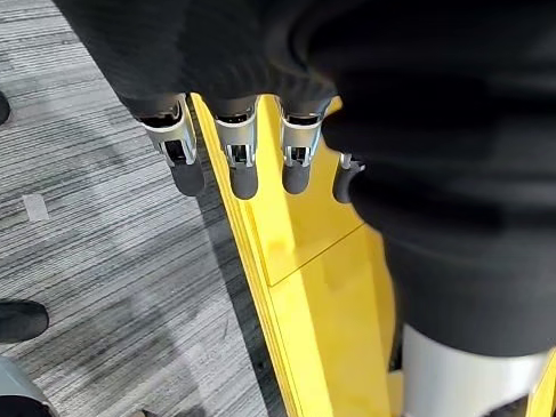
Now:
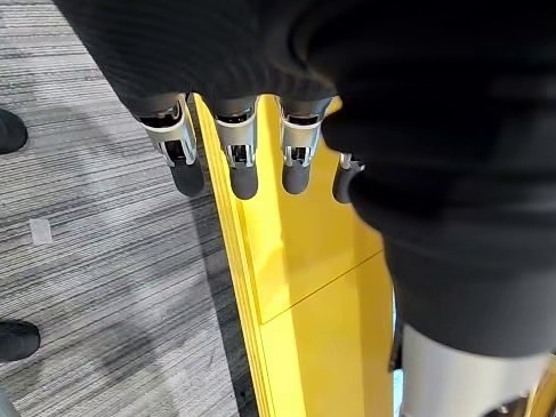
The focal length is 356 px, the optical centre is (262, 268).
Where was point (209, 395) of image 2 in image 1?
[227, 367]
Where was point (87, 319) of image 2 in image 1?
[94, 295]
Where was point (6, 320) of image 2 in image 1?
[11, 300]
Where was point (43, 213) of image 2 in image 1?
[36, 188]
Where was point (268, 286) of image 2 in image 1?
[275, 246]
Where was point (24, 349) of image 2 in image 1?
[33, 328]
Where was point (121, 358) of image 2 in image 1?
[134, 333]
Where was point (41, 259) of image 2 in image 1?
[40, 237]
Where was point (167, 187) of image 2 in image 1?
[161, 154]
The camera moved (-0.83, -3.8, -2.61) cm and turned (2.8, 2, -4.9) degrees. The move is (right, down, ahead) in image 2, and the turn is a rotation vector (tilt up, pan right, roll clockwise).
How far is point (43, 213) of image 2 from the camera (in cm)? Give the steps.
In image 1: (36, 188)
Lens distortion: small
Without the rotation = (36, 188) rotated by (-2.8, -2, 4.9) degrees = (28, 185)
Shift in y = 185 - 213 = -28 px
Pixels from centre = 185 - 268 = -83 px
Depth = (focal length · move down - pixels from centre · move ahead) / shift = (356 · (-3.8) - (-83) · (-2.61)) / (-28) = (-1352.8 - 216.63) / (-28) = -1569.43 / (-28) = 56.1 cm
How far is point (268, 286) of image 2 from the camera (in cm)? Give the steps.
In image 1: (275, 246)
Lens distortion: small
Without the rotation = (275, 246) rotated by (-2.8, -2, 4.9) degrees = (264, 264)
Shift in y = 264 - 286 = -22 px
Pixels from centre = 264 - 268 = -4 px
Depth = (focal length · move down - pixels from centre · move ahead) / shift = (356 · (-3.8) - (-4) · (-2.61)) / (-22) = (-1352.8 - 10.44) / (-22) = -1363.24 / (-22) = 62.0 cm
